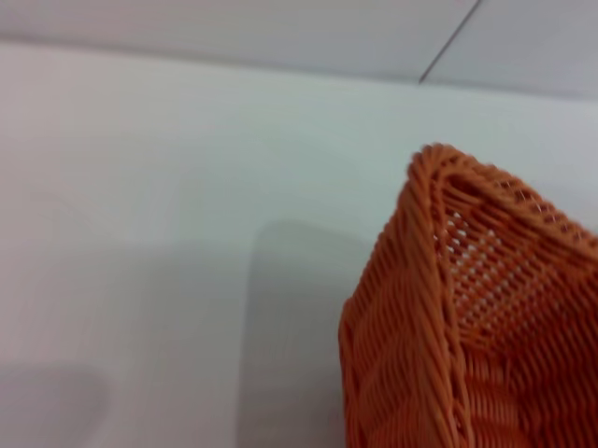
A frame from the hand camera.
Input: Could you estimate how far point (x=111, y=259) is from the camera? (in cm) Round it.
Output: Looks like 30 cm.
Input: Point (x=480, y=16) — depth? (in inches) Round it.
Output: Estimated at 19 in.
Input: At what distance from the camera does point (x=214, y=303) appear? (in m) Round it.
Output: 0.31 m.
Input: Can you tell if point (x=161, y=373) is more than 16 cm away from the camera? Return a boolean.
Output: True
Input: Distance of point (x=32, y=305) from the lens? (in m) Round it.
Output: Approximately 0.27 m.
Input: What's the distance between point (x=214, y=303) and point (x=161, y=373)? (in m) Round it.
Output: Around 0.05 m.
